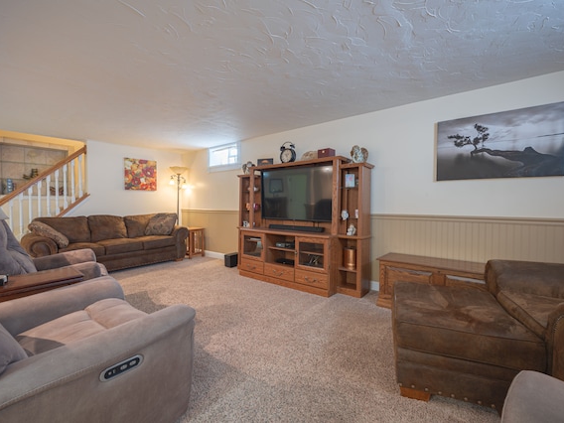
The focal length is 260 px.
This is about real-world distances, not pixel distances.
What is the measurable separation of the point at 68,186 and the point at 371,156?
6.00 meters

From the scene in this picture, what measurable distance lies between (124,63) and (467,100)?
3.38m

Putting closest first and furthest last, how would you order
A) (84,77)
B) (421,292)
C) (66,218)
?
1. (421,292)
2. (84,77)
3. (66,218)

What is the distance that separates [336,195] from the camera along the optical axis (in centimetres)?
327

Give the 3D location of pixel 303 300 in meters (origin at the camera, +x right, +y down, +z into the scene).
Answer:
(0.24, 1.03, 3.01)

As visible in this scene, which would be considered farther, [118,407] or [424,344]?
[424,344]

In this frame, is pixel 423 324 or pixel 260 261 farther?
pixel 260 261

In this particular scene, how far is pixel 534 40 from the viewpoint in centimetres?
195

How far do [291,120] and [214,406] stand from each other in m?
3.31

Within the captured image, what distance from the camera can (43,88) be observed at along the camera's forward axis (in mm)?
2585

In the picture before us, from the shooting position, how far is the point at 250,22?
1.70m

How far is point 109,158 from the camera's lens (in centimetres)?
499

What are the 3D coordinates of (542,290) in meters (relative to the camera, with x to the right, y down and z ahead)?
(1.82, 0.55, 1.88)

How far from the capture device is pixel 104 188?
16.3ft

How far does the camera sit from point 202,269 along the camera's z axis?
14.0ft

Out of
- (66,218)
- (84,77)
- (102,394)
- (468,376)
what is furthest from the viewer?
(66,218)

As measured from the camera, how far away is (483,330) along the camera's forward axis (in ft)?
4.69

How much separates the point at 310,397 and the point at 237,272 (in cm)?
275

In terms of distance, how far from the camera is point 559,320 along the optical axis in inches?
49.3

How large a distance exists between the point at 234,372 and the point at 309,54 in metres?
2.42

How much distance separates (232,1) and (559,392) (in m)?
2.29

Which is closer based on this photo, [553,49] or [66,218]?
[553,49]

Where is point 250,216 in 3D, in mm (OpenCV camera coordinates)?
(-507, 88, 4074)
